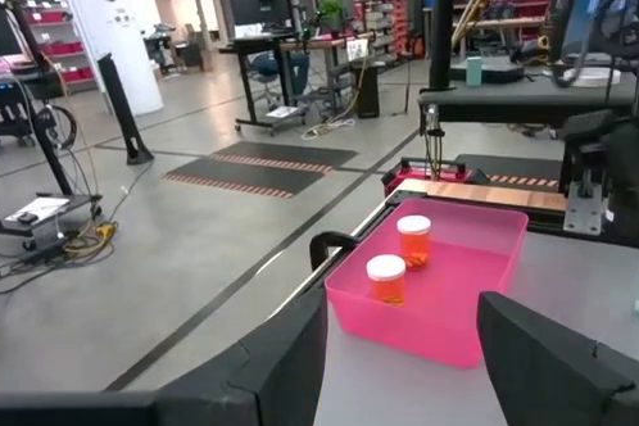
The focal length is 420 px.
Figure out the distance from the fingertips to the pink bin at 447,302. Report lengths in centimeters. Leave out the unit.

42

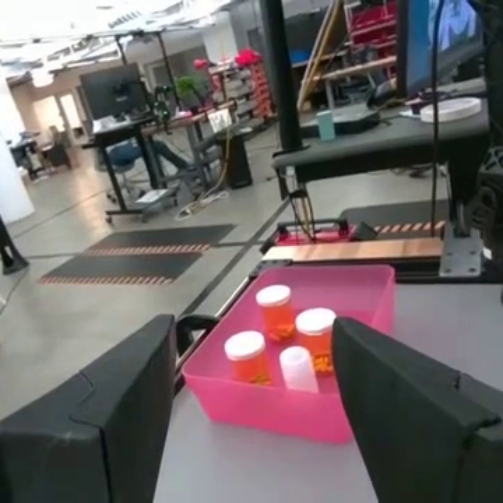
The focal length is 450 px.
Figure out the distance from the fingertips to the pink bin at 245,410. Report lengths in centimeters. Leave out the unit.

38

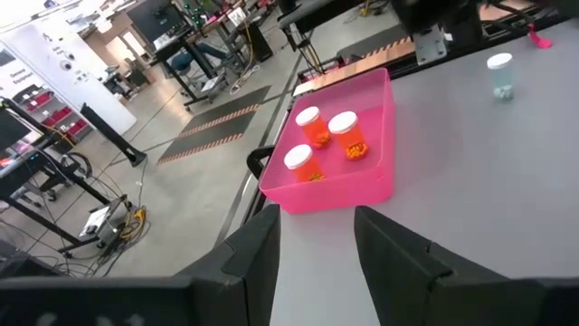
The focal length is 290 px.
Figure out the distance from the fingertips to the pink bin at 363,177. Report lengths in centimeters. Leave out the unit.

26

